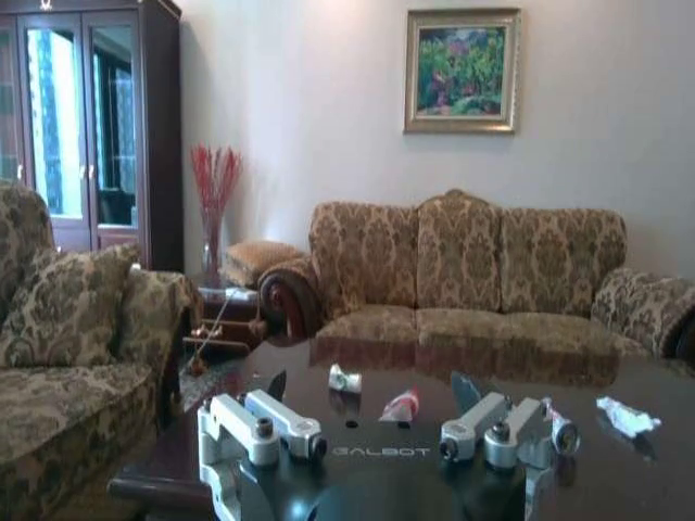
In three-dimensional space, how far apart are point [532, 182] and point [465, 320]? around 1.18m
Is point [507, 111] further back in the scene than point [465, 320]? yes
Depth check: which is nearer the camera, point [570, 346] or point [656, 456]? point [656, 456]
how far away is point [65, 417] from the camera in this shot around 0.97m
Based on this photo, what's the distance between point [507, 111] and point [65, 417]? around 2.71m
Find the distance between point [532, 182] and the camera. around 2.53m
